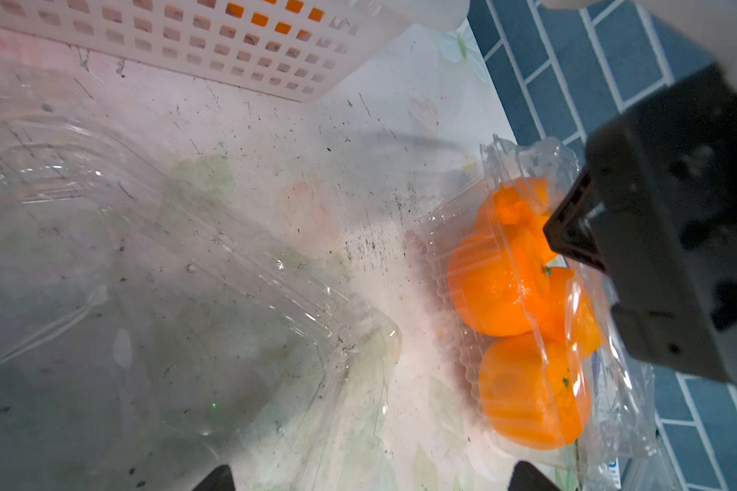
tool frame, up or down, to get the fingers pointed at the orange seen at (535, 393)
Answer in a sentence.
For pointing at the orange seen at (535, 393), the required vertical shift in gripper coordinates is down.
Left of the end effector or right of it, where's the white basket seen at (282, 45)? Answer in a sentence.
To bring the tool in line with the white basket, nudge it left.
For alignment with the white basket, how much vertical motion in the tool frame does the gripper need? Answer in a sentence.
Aligning the fingers with the white basket, as seen in the wrist camera, takes a vertical move of 0.122 m up.
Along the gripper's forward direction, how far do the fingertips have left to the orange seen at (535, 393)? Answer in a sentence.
Along the gripper's pointing direction, the orange seen at (535, 393) lies ahead of the fingertips by 0.079 m.
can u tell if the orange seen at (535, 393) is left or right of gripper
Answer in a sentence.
Relative to the end effector, the orange seen at (535, 393) falls on the right.
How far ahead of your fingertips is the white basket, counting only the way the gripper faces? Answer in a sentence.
Measured along the approach axis, the fingertips are short of the white basket by 0.139 m.
